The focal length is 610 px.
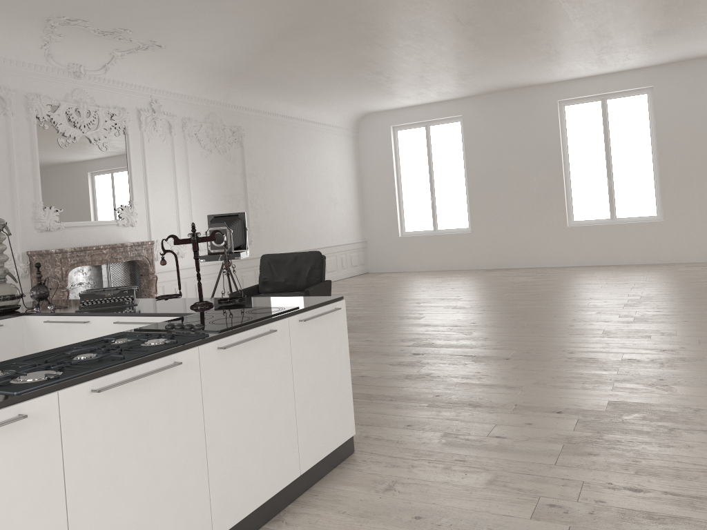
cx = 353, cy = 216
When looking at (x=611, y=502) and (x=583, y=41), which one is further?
(x=583, y=41)

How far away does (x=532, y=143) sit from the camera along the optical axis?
1291 centimetres

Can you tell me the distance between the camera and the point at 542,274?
456 inches

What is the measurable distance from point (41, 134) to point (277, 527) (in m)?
6.26

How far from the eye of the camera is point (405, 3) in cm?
723

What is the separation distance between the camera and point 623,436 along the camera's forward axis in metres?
3.38

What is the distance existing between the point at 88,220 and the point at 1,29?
2.44 meters

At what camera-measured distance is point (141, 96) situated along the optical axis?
28.7 ft

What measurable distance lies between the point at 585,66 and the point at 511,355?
7.75 m

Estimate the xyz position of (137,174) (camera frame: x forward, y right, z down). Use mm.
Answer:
(8623, -3048, -583)

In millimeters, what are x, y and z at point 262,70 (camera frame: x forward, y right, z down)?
(9822, -1461, -2342)

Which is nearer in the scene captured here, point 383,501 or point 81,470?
point 81,470

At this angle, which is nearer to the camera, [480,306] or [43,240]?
[43,240]

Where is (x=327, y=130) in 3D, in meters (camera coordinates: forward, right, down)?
(13.50, -0.57, -1.91)

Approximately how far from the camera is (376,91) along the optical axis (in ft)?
39.8

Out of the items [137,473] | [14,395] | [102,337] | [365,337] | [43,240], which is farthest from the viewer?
[43,240]

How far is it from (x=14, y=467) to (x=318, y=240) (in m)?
11.2

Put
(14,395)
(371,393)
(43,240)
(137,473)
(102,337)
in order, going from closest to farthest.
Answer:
(14,395) → (137,473) → (102,337) → (371,393) → (43,240)

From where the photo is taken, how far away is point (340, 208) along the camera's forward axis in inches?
543

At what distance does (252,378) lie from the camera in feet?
8.78

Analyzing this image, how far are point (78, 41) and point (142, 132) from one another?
1562mm

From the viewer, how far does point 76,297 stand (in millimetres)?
7733

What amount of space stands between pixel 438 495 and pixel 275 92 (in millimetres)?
9377
